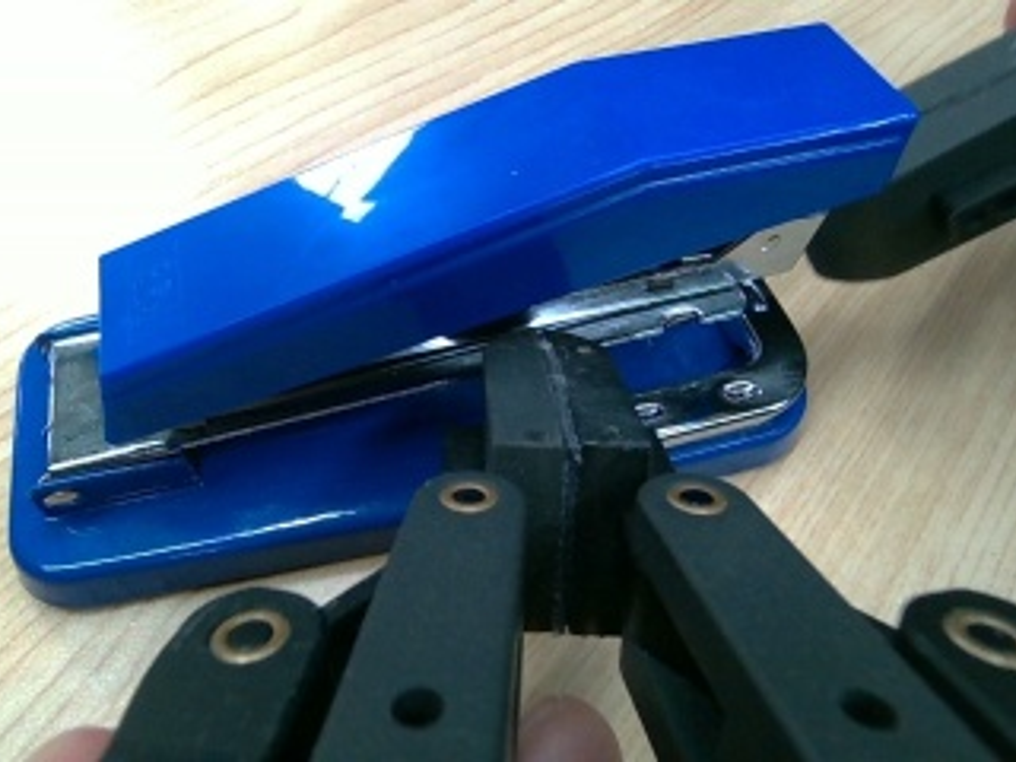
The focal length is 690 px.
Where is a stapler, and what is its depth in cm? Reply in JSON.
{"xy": [481, 204], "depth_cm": 8.3}
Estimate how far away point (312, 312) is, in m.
0.083
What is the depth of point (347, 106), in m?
0.176
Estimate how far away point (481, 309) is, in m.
0.085
